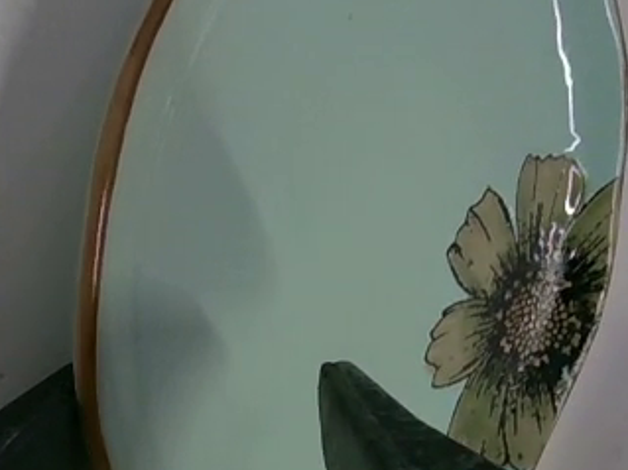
Estimate depth: the point at (166, 181). Measure in centimetres. Answer in JSON. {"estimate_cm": 14.0}
how much further is the point at (357, 156) than the point at (132, 293) from the cam
Measure in centimetres. Answer in JSON. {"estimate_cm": 4.1}
I'd like the distance from the camera to the point at (67, 38). Measure in centimetres. Answer in JSON. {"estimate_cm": 13.1}
